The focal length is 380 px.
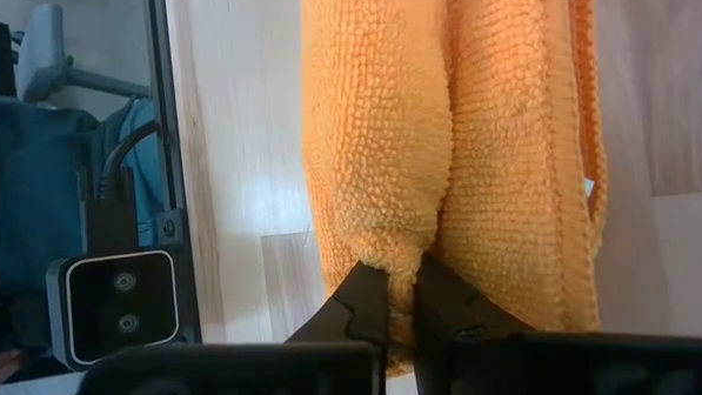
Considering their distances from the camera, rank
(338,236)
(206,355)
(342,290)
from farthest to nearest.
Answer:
(338,236), (342,290), (206,355)

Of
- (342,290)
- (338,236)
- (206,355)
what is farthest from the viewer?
(338,236)

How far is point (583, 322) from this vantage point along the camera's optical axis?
0.081 m

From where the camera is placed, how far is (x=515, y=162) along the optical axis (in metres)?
0.085

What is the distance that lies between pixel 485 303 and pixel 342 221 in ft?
0.128

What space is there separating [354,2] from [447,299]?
6.9cm

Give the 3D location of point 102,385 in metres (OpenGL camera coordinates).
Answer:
(-0.023, -0.018, -0.036)

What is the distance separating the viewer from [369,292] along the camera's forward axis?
0.252 feet

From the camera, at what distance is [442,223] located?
0.099 m

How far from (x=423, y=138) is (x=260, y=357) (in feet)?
0.228

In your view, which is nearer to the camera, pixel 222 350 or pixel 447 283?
pixel 222 350

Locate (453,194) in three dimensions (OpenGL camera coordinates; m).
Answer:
(0.026, 0.001, -0.097)

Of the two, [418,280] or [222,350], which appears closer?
[222,350]

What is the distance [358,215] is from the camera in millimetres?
93

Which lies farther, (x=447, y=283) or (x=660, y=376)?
(x=447, y=283)

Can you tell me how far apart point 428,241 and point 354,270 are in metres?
0.021

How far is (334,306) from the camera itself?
70 mm

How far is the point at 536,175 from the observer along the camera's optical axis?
0.083 metres

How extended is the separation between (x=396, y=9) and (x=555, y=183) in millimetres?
53

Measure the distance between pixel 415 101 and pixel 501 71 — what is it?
0.020 metres

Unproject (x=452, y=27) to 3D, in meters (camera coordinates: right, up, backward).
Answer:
(0.026, 0.044, -0.097)

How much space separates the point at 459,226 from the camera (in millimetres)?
95

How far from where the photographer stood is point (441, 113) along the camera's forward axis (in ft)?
0.308
